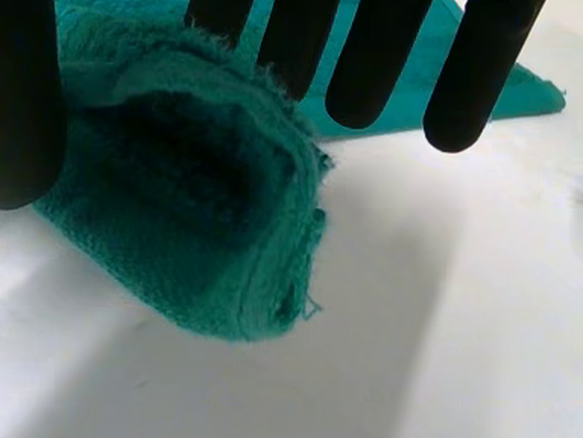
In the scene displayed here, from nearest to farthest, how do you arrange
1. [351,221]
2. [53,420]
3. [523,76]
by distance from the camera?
[53,420] → [351,221] → [523,76]

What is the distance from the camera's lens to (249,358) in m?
0.151

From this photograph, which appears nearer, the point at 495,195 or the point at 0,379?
the point at 0,379

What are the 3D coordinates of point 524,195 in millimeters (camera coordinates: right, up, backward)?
(94, 10, -250)

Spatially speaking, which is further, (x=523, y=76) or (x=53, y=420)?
(x=523, y=76)

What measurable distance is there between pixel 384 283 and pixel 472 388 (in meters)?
0.037

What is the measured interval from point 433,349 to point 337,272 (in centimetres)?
3.4

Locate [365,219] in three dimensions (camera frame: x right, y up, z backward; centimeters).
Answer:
(2.4, 0.0, -20.4)

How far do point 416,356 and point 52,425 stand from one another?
9.6 cm

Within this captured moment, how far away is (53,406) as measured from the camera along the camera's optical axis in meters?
0.128

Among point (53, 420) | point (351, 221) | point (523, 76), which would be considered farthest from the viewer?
point (523, 76)

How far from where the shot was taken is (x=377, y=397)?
15.8 cm

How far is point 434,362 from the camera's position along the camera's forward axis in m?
0.172

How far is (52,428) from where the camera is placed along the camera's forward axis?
126mm

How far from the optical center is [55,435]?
0.125 m

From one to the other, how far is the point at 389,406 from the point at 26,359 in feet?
0.293

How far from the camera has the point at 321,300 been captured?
172 millimetres

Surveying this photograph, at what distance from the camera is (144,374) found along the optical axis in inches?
5.49

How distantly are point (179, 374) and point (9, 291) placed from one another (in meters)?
0.046

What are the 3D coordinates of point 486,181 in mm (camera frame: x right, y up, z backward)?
(78, 15, -248)

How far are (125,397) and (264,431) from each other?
0.109 feet

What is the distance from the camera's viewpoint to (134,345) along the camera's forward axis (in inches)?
5.62

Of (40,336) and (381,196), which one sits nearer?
(40,336)
